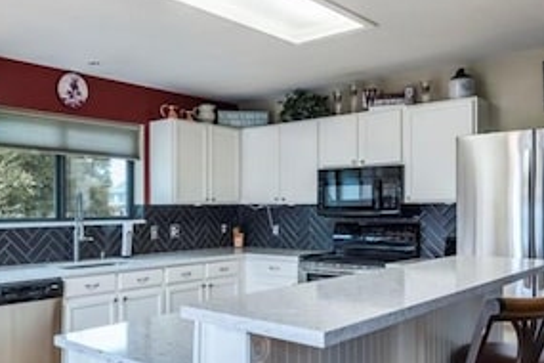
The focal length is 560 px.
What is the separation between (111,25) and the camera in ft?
11.0

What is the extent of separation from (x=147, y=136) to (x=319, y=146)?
1.55 m

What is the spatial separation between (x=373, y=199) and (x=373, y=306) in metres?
3.41

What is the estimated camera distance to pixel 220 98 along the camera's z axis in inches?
230

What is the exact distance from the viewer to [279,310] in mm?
1381

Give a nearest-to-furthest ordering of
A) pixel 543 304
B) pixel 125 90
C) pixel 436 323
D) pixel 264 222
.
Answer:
pixel 543 304
pixel 436 323
pixel 125 90
pixel 264 222

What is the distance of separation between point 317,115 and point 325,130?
0.29 meters

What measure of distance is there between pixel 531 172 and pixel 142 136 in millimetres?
3062

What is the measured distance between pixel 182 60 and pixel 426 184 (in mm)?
2104

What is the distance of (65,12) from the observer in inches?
121

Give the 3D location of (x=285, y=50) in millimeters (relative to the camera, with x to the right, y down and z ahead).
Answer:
(69, -919, 4064)

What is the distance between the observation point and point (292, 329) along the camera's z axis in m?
1.22

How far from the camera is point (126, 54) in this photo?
158 inches

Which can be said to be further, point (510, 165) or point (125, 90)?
point (125, 90)

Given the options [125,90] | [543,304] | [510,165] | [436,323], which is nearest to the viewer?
[543,304]

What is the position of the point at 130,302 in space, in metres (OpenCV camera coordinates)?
(-1.08, 0.92, 4.13)

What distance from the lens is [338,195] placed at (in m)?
5.03

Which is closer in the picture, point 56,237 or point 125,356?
point 125,356

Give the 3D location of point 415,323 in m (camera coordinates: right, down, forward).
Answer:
(0.50, 0.51, 2.10)

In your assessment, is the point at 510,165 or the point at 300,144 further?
the point at 300,144

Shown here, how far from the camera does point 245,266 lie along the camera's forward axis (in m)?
5.24

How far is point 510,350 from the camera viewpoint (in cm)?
235

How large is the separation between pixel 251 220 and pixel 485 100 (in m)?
2.56
